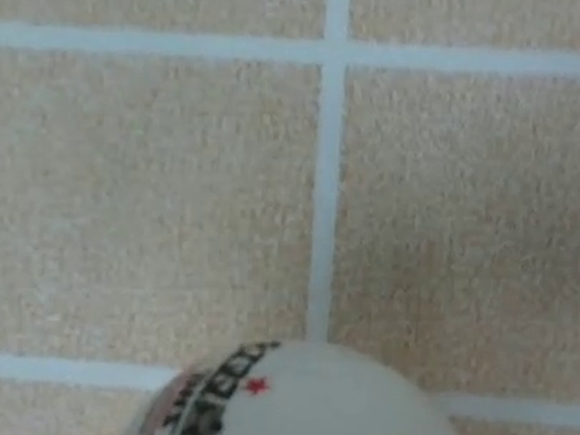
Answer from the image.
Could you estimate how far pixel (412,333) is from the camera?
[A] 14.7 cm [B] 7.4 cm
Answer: [A] 14.7 cm
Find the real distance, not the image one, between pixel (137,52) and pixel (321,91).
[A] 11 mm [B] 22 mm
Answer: [B] 22 mm
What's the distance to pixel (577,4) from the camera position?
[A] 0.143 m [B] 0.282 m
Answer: [A] 0.143 m
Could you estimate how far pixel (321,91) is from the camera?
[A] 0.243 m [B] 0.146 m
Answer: [B] 0.146 m
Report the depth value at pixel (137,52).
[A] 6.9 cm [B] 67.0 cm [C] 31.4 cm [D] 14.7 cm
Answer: [D] 14.7 cm
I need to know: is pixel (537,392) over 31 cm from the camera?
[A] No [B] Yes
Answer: [A] No
